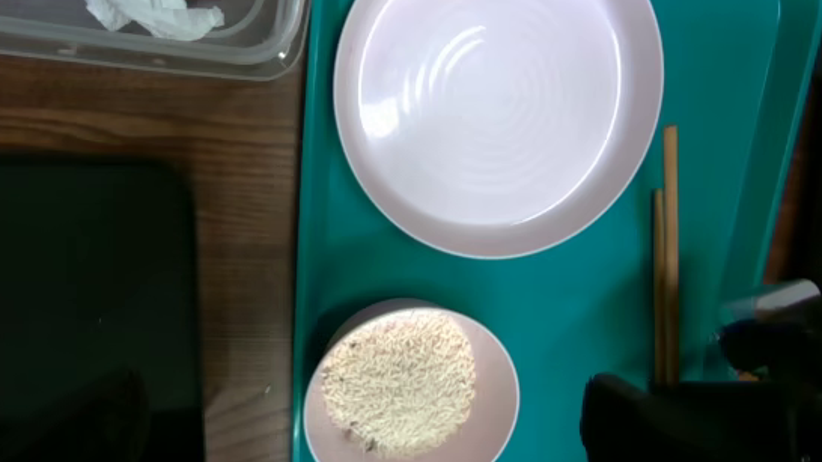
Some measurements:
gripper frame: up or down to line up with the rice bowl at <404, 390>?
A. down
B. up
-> A. down
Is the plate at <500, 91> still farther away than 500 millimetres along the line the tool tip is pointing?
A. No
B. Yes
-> A. No
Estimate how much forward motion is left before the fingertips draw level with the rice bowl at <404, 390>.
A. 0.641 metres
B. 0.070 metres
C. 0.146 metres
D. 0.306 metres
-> C. 0.146 metres
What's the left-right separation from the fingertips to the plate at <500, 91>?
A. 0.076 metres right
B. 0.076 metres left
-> A. 0.076 metres right
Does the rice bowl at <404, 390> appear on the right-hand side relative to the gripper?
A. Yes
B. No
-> A. Yes
